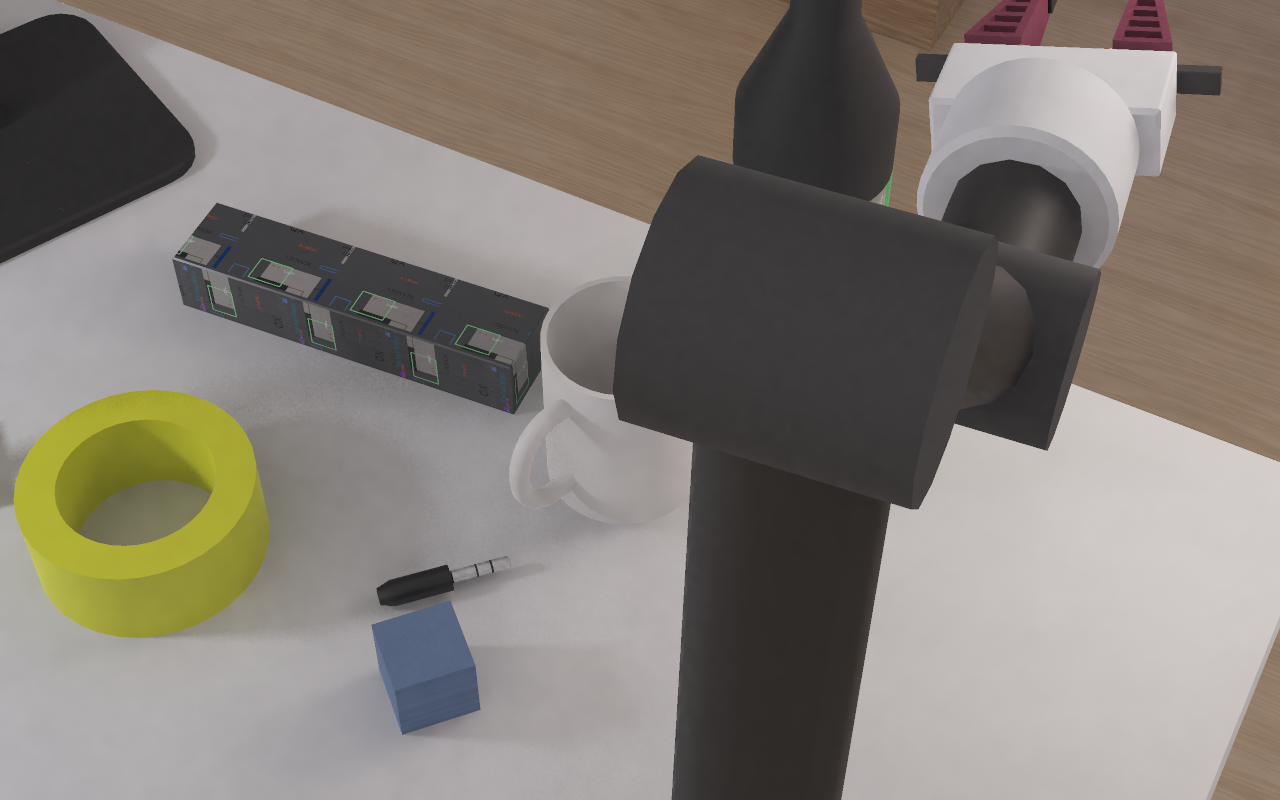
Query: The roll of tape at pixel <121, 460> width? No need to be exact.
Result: 4 inches.
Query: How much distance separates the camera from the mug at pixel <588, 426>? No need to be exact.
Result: 39 inches.
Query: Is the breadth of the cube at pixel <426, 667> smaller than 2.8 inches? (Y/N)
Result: Y.
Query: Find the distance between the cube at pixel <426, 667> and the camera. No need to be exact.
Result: 37 inches.
